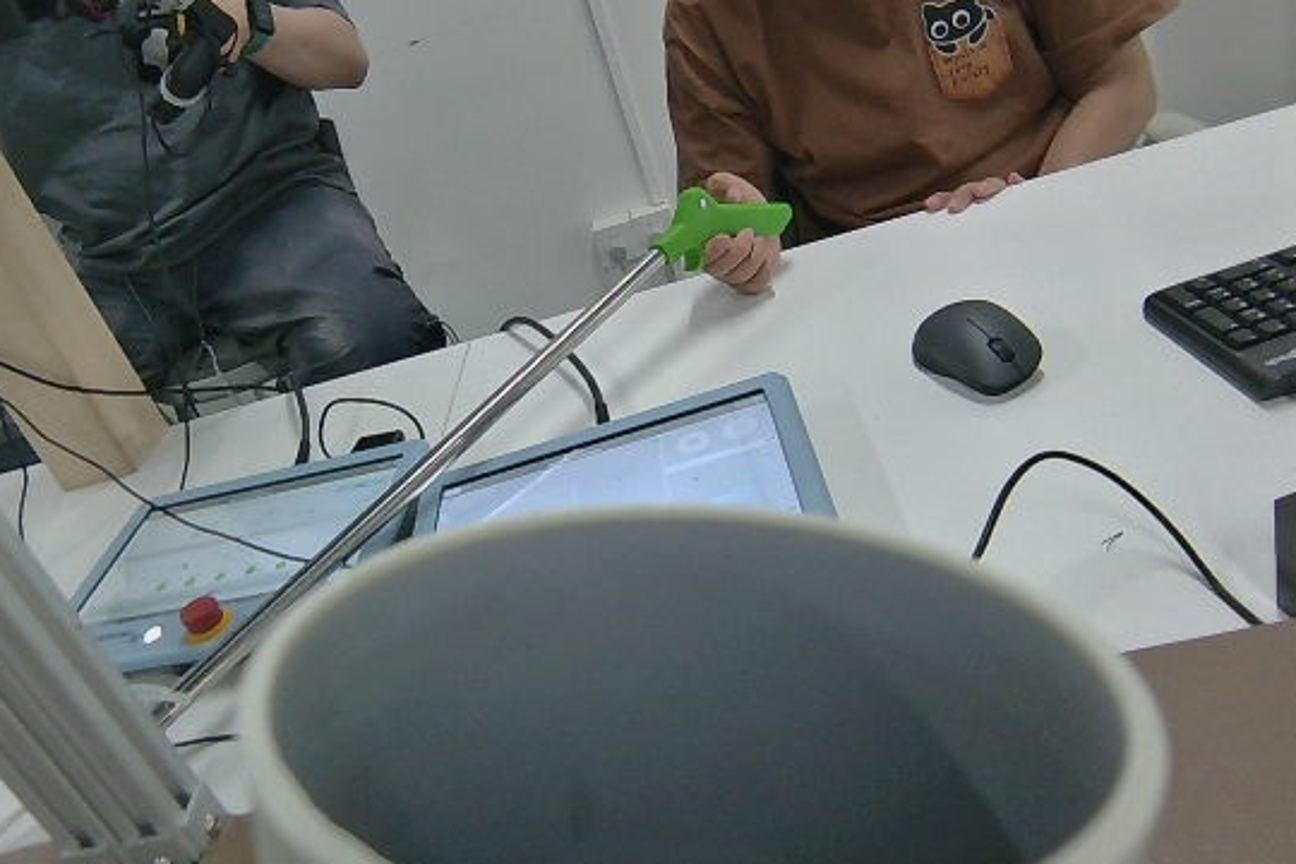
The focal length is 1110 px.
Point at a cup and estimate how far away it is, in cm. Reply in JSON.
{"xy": [637, 750], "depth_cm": 15.0}
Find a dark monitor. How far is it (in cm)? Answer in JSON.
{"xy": [733, 445], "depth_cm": 78.3}
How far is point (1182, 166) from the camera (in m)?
0.96
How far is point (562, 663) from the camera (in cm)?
14.8
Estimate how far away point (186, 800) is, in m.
0.51
